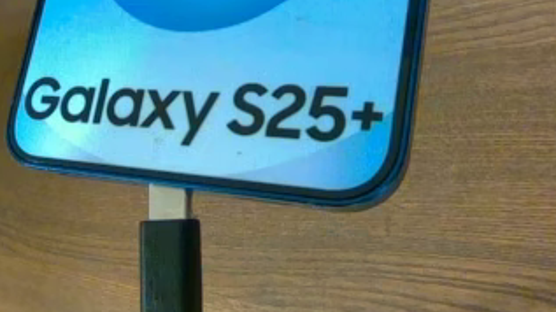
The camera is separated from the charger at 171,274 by 9.2 centimeters.
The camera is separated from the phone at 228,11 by 9.9 centimeters.
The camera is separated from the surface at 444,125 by 35.9 centimeters.
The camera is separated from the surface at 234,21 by 9.8 centimeters.
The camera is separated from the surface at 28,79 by 10.9 centimeters.
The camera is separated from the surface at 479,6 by 37.3 centimeters.
